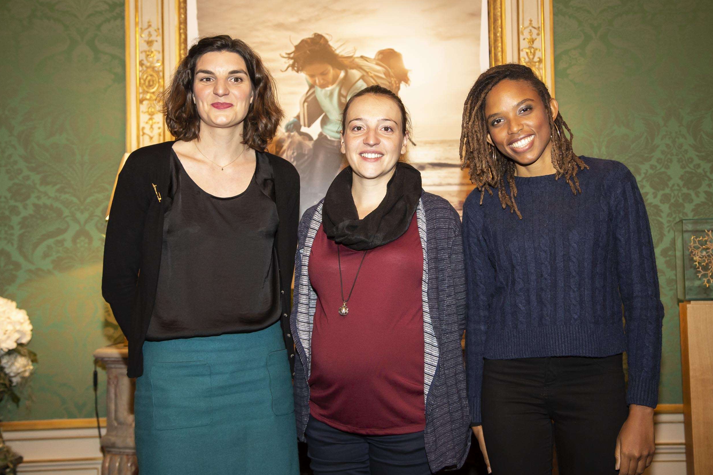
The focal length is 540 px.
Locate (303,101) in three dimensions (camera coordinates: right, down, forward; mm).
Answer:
(-286, -732, 2874)

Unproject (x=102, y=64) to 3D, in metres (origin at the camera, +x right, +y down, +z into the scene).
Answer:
(-1.36, -0.93, 2.89)

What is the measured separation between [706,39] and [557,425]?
97.8 inches

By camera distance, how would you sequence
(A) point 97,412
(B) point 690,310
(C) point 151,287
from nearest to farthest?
(C) point 151,287, (B) point 690,310, (A) point 97,412

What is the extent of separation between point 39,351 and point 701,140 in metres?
3.72

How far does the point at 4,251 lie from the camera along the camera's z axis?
2865 mm

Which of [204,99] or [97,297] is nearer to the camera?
[204,99]

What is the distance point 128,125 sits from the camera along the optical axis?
2842 millimetres

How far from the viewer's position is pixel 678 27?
2.88 metres

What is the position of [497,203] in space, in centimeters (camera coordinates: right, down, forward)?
(45, -11, 171)

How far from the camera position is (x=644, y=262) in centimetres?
151

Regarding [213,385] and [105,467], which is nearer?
[213,385]

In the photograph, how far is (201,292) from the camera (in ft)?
5.40

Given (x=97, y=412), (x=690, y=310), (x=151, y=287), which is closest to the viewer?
(x=151, y=287)

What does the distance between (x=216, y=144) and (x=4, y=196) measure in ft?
5.73

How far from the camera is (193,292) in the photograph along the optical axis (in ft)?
5.41

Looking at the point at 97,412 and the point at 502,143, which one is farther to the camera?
the point at 97,412

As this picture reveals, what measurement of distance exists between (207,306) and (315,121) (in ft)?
4.94

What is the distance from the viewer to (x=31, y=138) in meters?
2.88

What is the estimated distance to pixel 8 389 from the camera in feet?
8.47

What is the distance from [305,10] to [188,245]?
176 centimetres

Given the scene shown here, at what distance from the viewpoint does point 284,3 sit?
2.87 meters

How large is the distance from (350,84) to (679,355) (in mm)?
2273
